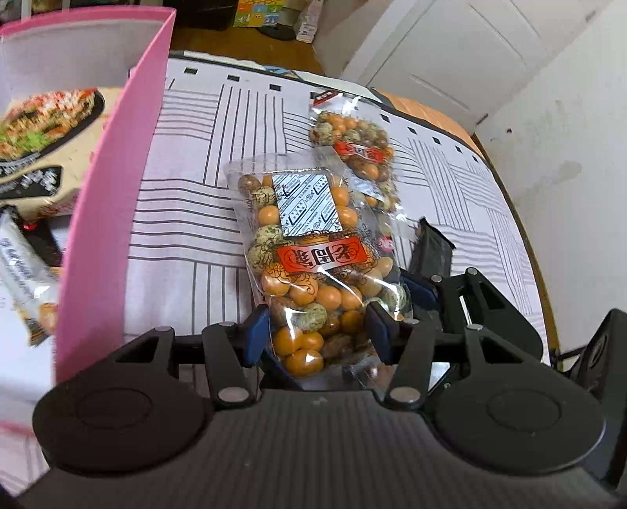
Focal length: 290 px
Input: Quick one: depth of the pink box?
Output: 12.6 centimeters.
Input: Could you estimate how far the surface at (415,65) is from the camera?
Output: 113.0 centimeters.
